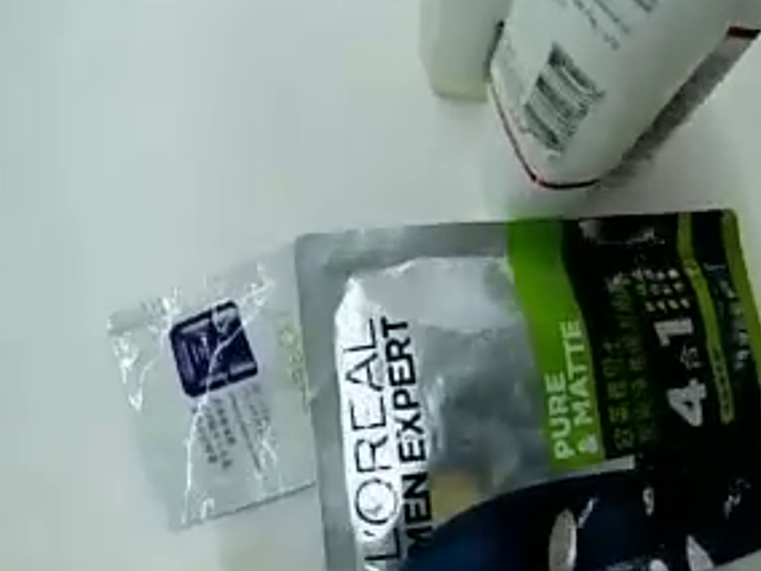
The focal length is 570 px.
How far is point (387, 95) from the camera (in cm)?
17.6
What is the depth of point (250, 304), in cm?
16.1
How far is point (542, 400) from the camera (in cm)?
14.8
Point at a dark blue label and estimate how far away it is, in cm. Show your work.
Pixel: (213, 352)
Edges: (197, 314), (224, 387)
Size in the image = sqrt((224 - 197)^2 + (387 - 314)^2) = 78 px
Actual size: about 2.3 cm
Depth = focal length * actual size / size in the image = 570 * 2.3 / 78 = 16.8 cm
